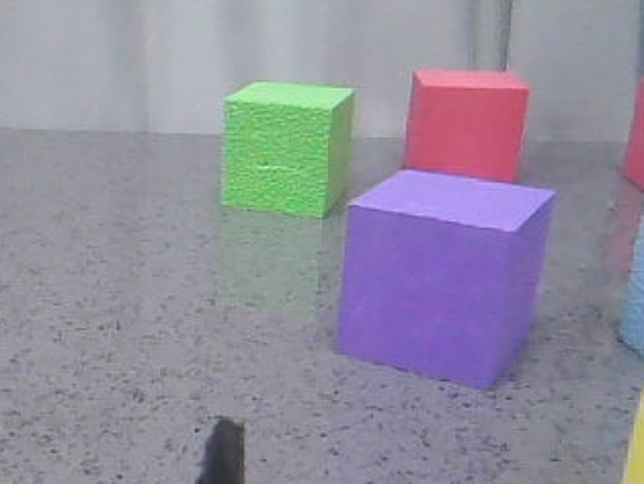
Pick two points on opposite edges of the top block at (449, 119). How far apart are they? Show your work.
Real size ≈ 6.8 cm
Opposite edges: (408, 114), (524, 129)
Size in pixels = √((524 - 408)² + (129 - 114)²) = 117 px
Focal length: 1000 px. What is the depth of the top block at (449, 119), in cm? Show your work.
Distance = focal length × real size / size in pixels = 1000 × 6.8 / 117 = 58.1 cm
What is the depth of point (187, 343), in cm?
39.5
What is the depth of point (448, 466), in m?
0.31
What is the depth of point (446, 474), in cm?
30.7
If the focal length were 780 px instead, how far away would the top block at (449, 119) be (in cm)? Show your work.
Distance = focal length × real size / size in pixels = 780 × 6.8 / 117 = 45.3 cm
